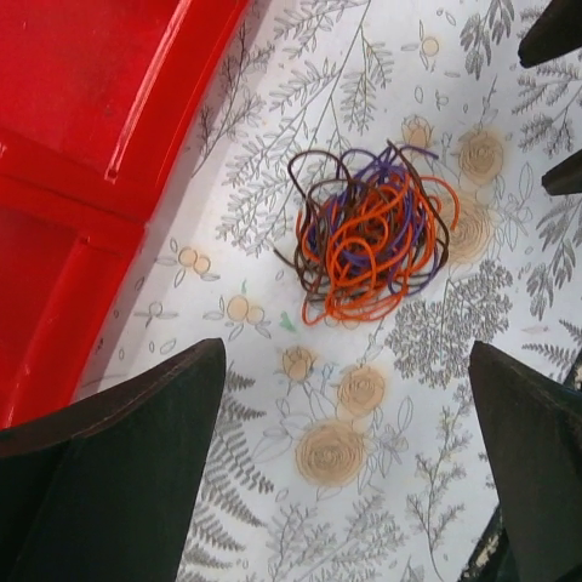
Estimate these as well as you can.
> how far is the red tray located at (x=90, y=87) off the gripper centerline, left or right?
Just about 12.4 centimeters left.
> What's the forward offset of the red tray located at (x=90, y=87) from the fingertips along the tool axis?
13.7 centimeters.
